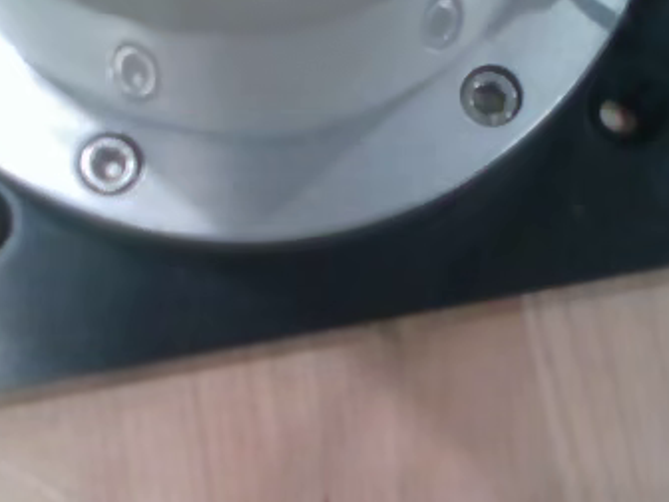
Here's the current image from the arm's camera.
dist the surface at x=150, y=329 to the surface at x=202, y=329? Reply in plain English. It's about 0.3 inches.
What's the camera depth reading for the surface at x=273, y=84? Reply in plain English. 4.7 inches or so.
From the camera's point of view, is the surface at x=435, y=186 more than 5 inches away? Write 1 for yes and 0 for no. 1
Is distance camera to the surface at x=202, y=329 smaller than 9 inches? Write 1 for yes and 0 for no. 1
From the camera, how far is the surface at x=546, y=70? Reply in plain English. Depth: 6.5 inches.
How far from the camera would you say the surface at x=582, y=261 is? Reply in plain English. Close to 7.0 inches.
